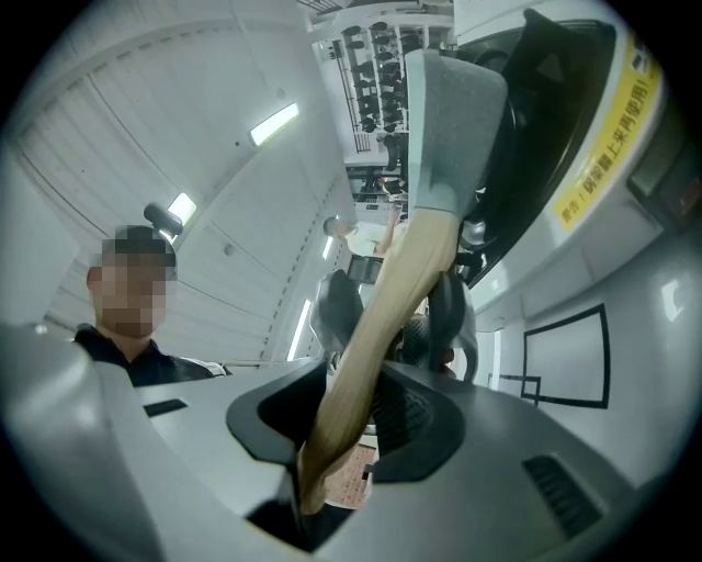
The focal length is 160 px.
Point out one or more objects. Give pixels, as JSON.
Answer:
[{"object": "handle", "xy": [400, 287]}]

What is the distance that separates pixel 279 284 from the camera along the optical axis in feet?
9.275

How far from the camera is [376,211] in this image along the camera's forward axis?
498.8 centimetres

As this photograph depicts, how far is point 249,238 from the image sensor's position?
2.064m

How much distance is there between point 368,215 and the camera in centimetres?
504.0

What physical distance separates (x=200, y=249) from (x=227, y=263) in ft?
1.339

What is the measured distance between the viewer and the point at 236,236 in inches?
72.86

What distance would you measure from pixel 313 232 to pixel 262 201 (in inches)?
59.32

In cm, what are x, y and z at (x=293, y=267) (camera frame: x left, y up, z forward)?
(113.0, 23.4, 314.9)

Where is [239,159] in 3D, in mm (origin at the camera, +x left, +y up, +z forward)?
(1405, 1512, 1586)

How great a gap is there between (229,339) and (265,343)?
802 mm

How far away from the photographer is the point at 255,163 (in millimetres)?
1621

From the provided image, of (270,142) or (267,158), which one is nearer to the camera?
(270,142)

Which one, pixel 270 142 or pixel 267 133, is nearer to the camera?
pixel 267 133

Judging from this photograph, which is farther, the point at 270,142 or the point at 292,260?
the point at 292,260

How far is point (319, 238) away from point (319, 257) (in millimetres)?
435

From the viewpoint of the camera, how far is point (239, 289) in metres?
2.021

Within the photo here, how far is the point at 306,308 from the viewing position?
3.116 metres
